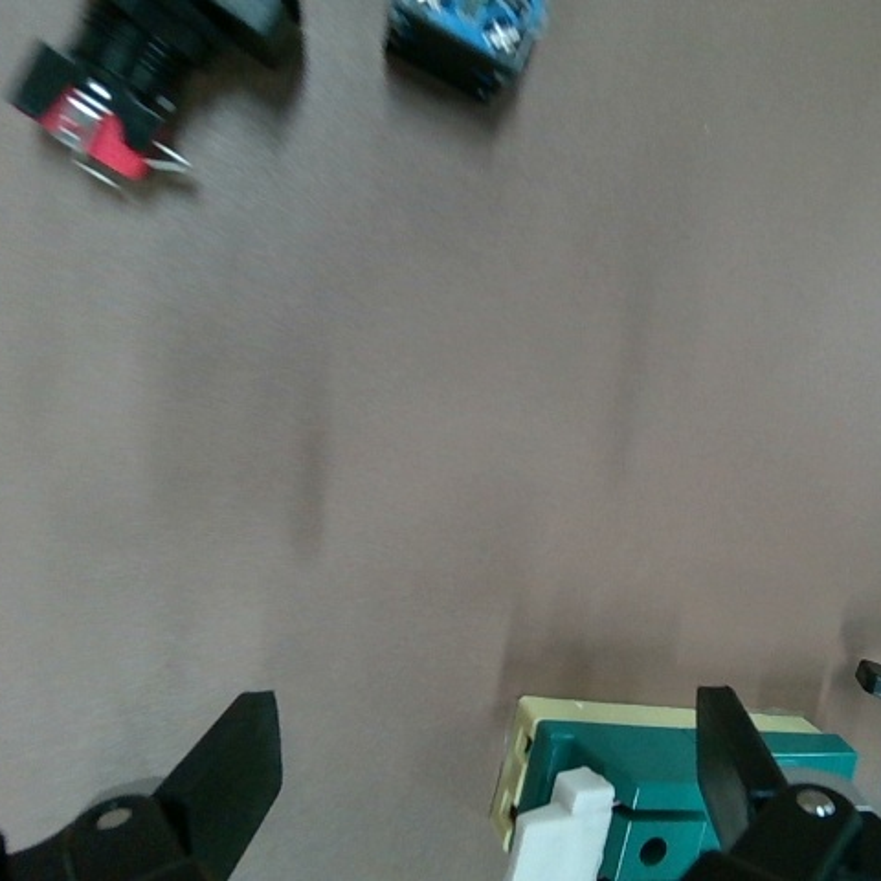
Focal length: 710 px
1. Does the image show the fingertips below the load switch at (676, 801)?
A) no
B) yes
A
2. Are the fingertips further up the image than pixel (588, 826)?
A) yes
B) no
A
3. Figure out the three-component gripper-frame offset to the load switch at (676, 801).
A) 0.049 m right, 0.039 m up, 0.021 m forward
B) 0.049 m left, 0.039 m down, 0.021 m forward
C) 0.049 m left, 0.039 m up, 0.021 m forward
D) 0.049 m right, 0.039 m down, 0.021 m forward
D
